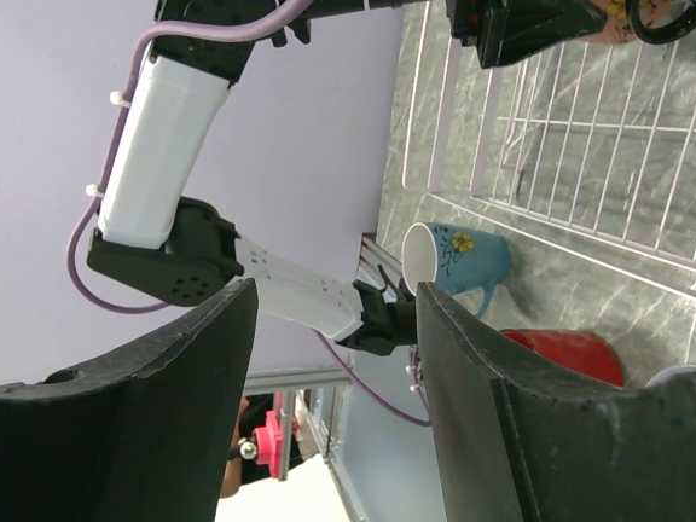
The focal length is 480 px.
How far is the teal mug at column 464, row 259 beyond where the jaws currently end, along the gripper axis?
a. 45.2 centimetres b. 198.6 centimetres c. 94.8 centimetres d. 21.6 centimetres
d. 21.6 centimetres
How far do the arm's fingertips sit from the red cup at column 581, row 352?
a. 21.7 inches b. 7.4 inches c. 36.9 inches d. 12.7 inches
d. 12.7 inches
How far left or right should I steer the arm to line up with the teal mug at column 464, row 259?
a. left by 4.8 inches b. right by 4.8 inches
b. right by 4.8 inches
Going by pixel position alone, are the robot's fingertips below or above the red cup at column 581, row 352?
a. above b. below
a. above
